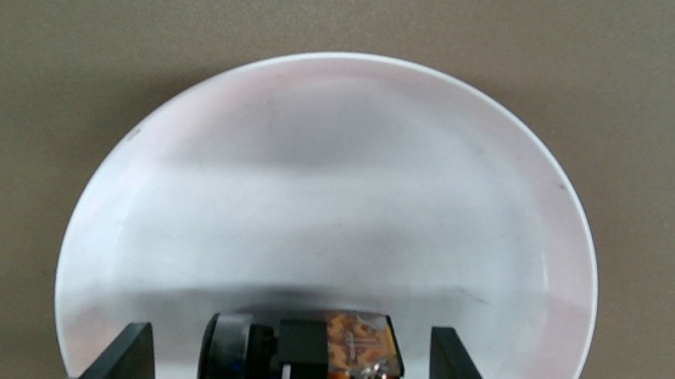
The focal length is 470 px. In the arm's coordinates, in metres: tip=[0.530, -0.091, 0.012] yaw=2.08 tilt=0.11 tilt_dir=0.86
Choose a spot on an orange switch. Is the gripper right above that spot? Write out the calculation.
Orange switch: at (324, 372)
Going straight down, the gripper lands at: (295, 338)
Offset right in the picture ≈ 0.009 m
Offset up in the picture ≈ -0.003 m
Picture right, in the arm's axes = (cos(yaw), sin(yaw)) = (cos(2.08), sin(2.08)) = (-0.487, 0.873)
Picture up, in the arm's axes = (-sin(yaw), cos(yaw)) = (-0.873, -0.487)
Move = offset right × picture right + offset up × picture up = 0.009 × (-0.487, 0.873) + (-0.003) × (-0.873, -0.487) = (-0.002, 0.009) m
New position = tip + move = (0.530, -0.091) + (-0.002, 0.009) = (0.528, -0.082) m
Distance to move = √((-0.002)² + 0.009²) = 0.009 m
Lined up (within 0.02 m)? 0.009 < 0.02, so yes
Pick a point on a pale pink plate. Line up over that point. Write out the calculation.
Pale pink plate: at (324, 176)
Going straight down, the gripper lands at: (295, 338)
Offset right in the picture ≈ 0.011 m
Offset up in the picture ≈ 0.055 m
Picture right, in the arm's axes = (cos(yaw), sin(yaw)) = (cos(2.08), sin(2.08)) = (-0.487, 0.873)
Picture up, in the arm's axes = (-sin(yaw), cos(yaw)) = (-0.873, -0.487)
Move = offset right × picture right + offset up × picture up = 0.011 × (-0.487, 0.873) + 0.055 × (-0.873, -0.487) = (-0.053, -0.017) m
New position = tip + move = (0.530, -0.091) + (-0.053, -0.017) = (0.477, -0.108) m
Distance to move = √((-0.053)² + (-0.017)²) = 0.056 m
Lined up before the move (within 0.02 m)? 0.056 ≥ 0.02, so no
